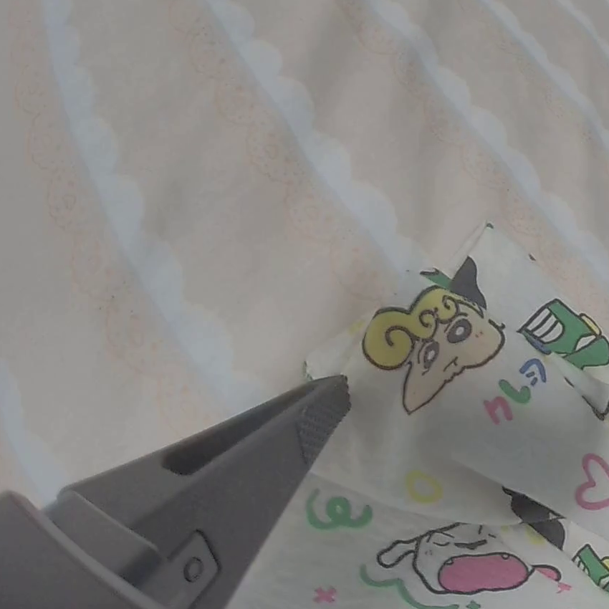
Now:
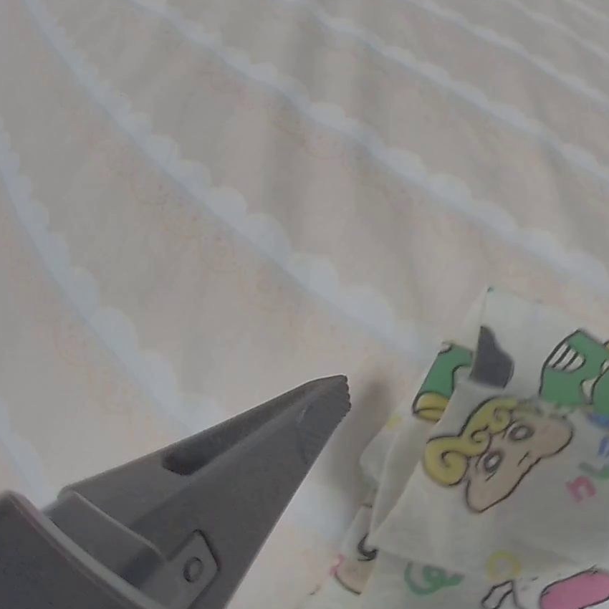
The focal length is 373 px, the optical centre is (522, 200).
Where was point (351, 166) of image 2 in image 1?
[398, 69]
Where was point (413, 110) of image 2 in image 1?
[474, 41]
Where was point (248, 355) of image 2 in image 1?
[231, 215]
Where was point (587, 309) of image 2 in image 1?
[581, 292]
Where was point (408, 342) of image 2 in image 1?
[401, 259]
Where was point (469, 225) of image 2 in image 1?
[495, 168]
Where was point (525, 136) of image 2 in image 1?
[571, 107]
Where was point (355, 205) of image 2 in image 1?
[391, 107]
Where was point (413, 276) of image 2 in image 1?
[426, 195]
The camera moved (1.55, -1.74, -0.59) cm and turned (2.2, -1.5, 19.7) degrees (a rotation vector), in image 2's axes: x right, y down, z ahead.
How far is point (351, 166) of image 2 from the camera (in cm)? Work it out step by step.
Match in image 1: (398, 69)
Lens distortion: too large to triangulate
Depth ≈ 18.6 cm
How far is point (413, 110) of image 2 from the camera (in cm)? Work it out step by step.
Match in image 1: (474, 41)
Lens distortion: too large to triangulate
Depth ≈ 22.2 cm
